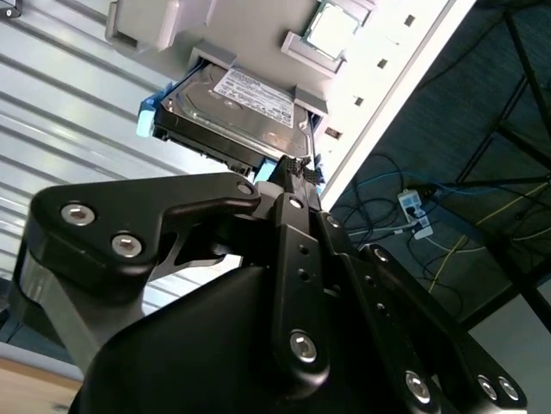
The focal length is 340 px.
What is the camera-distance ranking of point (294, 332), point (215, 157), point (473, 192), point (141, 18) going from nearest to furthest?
point (294, 332), point (141, 18), point (215, 157), point (473, 192)

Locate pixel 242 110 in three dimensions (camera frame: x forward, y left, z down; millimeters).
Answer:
(228, 21, -63)

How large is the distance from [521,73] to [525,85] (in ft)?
0.141

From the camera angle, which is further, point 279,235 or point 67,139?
point 67,139

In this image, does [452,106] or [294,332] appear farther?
[452,106]

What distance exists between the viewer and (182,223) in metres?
0.093

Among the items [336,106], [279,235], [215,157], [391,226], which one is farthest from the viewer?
[391,226]

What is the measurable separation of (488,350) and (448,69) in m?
1.249

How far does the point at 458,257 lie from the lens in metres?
1.439

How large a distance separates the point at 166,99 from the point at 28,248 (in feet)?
0.480

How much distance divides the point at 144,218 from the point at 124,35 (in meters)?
0.263

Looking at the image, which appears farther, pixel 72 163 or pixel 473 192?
pixel 473 192

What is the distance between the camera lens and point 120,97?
345 millimetres

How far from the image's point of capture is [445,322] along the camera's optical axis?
0.098 metres

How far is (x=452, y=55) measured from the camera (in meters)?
1.040

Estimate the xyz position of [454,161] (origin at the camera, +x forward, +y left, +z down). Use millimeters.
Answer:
(1223, -651, -156)

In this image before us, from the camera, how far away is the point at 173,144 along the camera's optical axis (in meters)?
0.371

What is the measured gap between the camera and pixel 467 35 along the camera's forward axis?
1.007 m

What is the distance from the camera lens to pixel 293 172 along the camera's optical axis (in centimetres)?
15.2

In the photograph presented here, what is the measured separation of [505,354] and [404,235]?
0.682 metres

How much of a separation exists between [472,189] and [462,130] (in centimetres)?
20.4

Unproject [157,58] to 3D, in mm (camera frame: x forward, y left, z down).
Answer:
(319, 109, -138)

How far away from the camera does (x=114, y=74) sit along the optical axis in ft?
1.093
